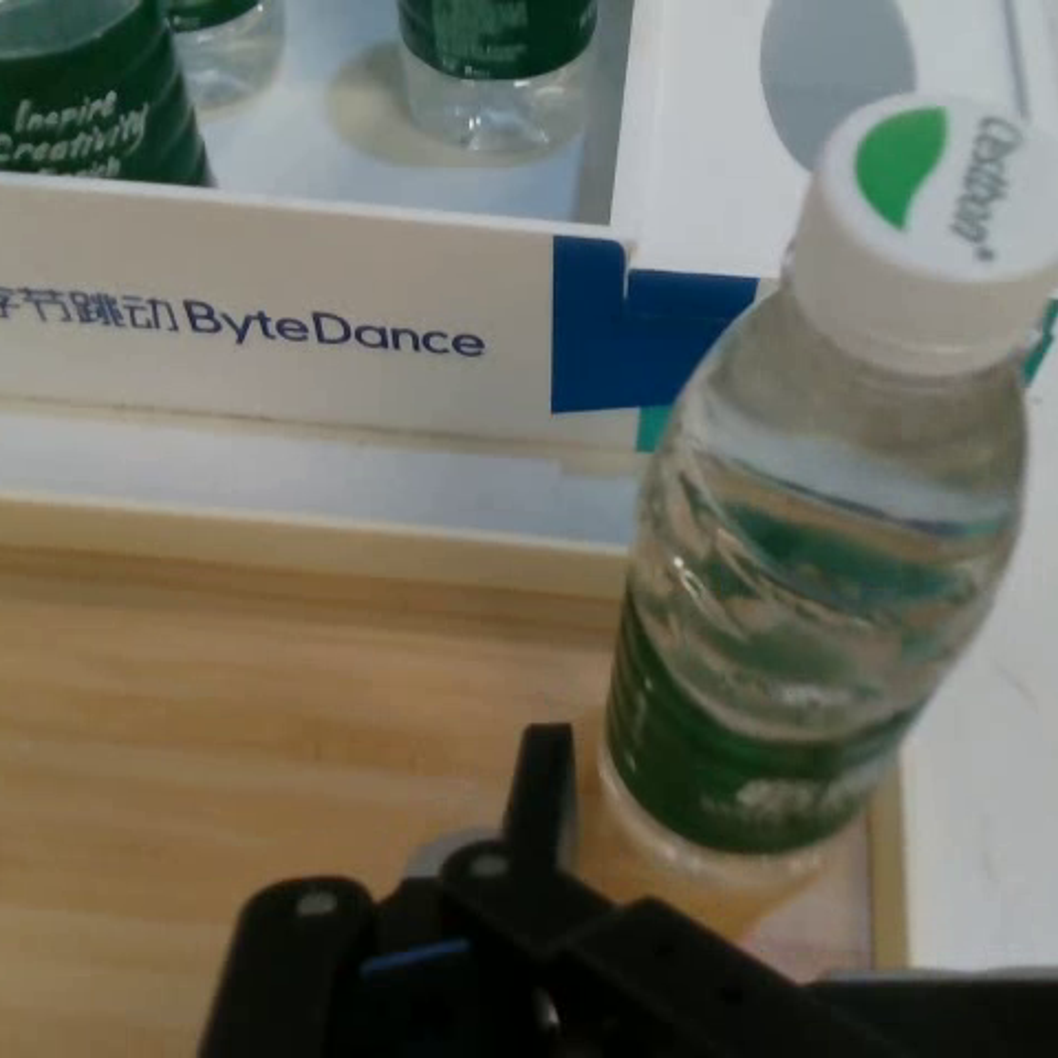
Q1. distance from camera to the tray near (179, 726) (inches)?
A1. Maybe 12.4 inches.

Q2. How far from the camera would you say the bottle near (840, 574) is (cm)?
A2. Somewhere near 19.1 centimeters.

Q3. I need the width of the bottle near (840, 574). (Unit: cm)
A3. About 5.6 centimeters.

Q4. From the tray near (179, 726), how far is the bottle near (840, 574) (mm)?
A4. Estimated: 188 millimeters.

